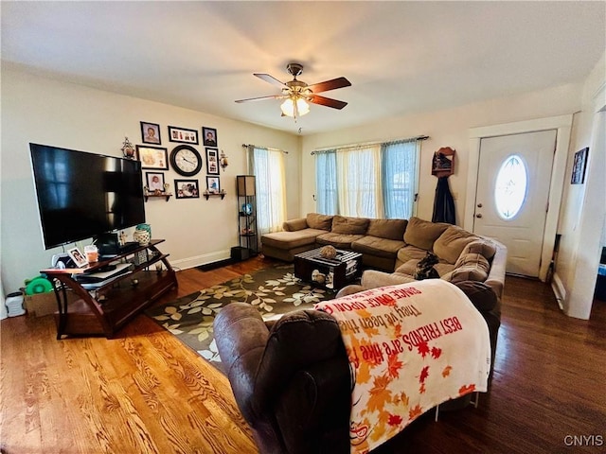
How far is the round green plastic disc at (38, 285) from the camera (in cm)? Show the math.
Opposite edges: (24, 288), (51, 284)
Real span ≈ 28.8 cm
Span in the image = sqrt((51 - 24)^2 + (288 - 284)^2) = 27 px
Focal length ≈ 250 px
Depth = focal length * real span / span in the image = 250 * 28.8 / 27 = 266.7 cm
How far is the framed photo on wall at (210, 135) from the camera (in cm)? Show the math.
Opposite edges: (209, 127), (209, 146)
Real span ≈ 33.1 cm
Span in the image = 146 - 127 = 19 px
Depth = focal length * real span / span in the image = 250 * 33.1 / 19 = 435.5 cm
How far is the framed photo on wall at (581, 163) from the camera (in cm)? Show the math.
Opposite edges: (583, 148), (578, 184)
Real span ≈ 39.0 cm
Span in the image = sqrt((583 - 578)^2 + (184 - 148)^2) = 36 px
Depth = focal length * real span / span in the image = 250 * 39.0 / 36 = 270.8 cm
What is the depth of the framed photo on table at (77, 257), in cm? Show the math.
Opposite edges: (71, 248), (84, 266)
Real span ≈ 19.3 cm
Span in the image = sqrt((84 - 71)^2 + (266 - 248)^2) = 22 px
Depth = focal length * real span / span in the image = 250 * 19.3 / 22 = 219.3 cm
